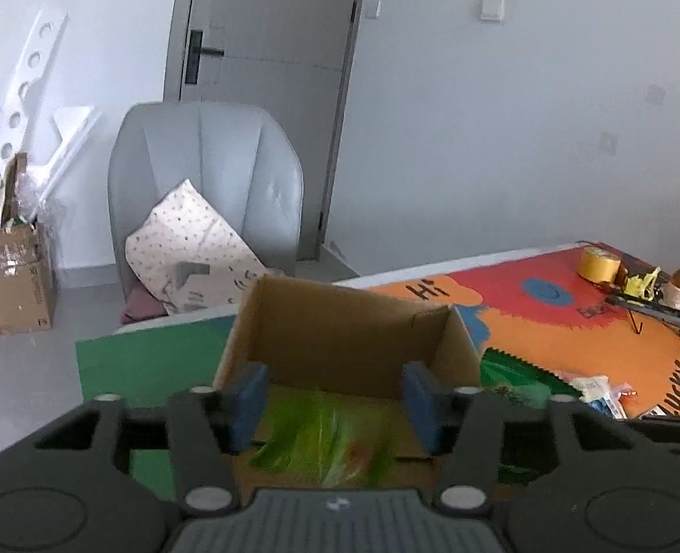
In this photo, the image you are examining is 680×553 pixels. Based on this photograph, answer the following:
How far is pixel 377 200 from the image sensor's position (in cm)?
192.5

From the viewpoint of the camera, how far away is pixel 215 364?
0.372 m

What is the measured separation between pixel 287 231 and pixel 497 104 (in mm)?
846

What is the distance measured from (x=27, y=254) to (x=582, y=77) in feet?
6.217

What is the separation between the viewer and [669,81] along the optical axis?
31.49 inches

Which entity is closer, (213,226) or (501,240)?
(213,226)

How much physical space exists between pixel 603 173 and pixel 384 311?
1049 millimetres

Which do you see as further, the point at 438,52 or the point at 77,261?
the point at 77,261

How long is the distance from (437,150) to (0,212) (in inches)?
64.85

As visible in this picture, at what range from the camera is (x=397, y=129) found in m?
1.750

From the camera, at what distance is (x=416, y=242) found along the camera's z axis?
1.738 m

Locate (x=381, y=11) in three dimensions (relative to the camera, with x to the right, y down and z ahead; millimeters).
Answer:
(194, -1203, 1706)

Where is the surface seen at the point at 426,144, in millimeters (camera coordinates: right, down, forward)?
(339, -511, 1617)

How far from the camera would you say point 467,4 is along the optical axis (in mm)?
1314

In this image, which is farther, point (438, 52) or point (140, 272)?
point (438, 52)

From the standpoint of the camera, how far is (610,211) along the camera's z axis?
1.032 meters

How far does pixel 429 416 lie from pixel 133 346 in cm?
34.4

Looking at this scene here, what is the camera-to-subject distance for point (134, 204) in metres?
0.853

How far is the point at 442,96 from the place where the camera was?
4.944ft

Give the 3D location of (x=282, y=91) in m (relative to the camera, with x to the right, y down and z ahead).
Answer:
(-0.261, -0.846, 1.857)

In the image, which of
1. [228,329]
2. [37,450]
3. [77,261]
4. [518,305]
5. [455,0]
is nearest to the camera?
[37,450]

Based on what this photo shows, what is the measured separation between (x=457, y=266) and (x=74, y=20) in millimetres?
1630

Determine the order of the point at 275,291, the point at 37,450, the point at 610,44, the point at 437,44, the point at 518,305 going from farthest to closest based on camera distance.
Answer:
the point at 437,44 > the point at 610,44 > the point at 518,305 > the point at 275,291 > the point at 37,450
